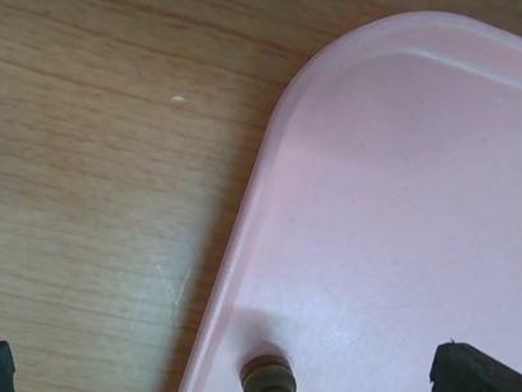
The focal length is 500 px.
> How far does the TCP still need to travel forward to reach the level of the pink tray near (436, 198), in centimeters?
4.9 cm.
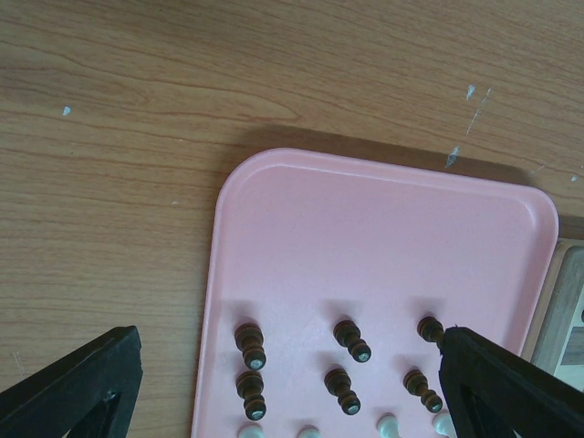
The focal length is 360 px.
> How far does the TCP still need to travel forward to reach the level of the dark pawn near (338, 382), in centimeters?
8.4 cm.
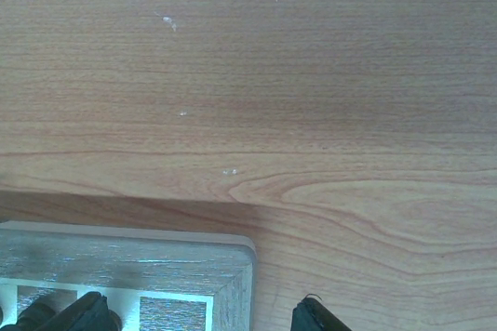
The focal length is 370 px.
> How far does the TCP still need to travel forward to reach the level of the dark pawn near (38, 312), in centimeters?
5.3 cm.
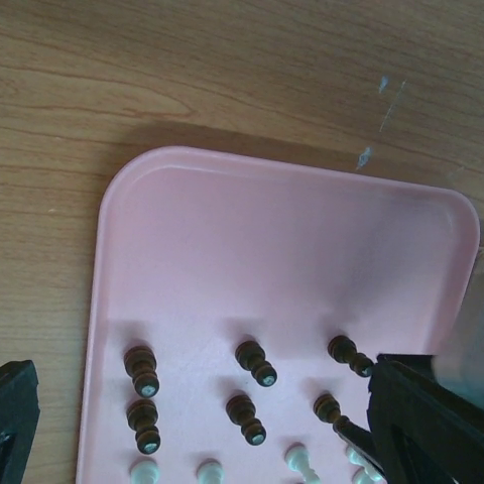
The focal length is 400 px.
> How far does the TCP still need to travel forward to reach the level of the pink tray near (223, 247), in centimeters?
10.9 cm.
